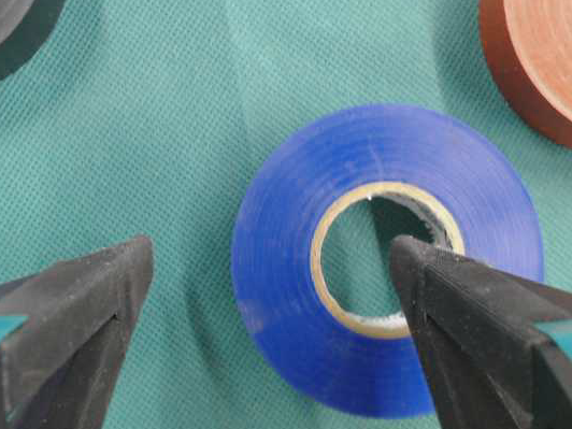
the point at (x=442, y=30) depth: 186 millimeters
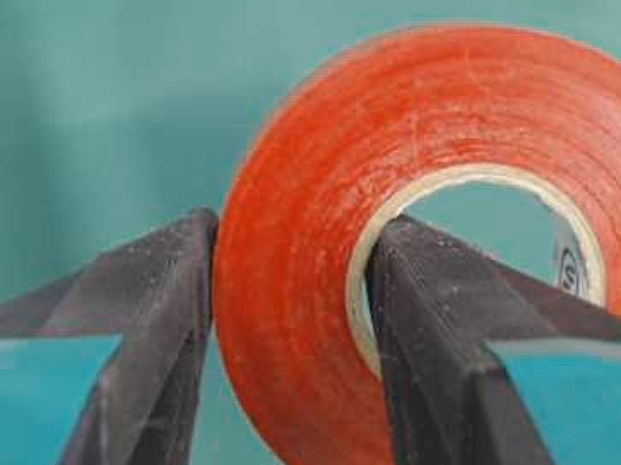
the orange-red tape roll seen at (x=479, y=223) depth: 253 millimeters
